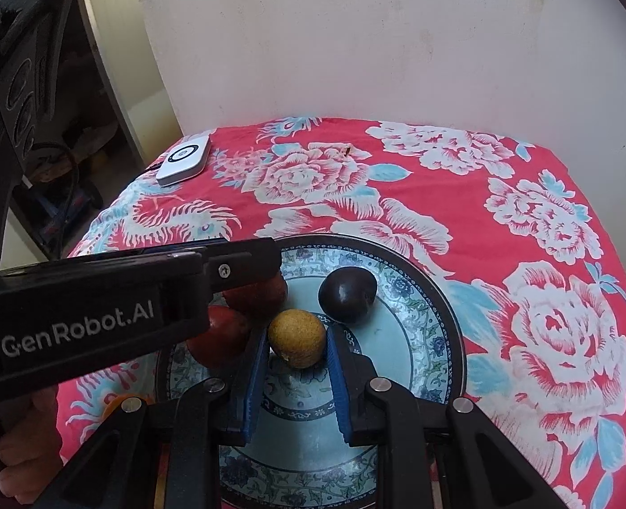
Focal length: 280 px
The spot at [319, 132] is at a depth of 11.8 in.
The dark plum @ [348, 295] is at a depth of 4.8 in.
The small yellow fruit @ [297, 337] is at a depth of 4.3 in.
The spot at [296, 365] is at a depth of 4.5 in.
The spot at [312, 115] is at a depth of 12.9 in.
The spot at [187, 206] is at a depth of 9.2 in.
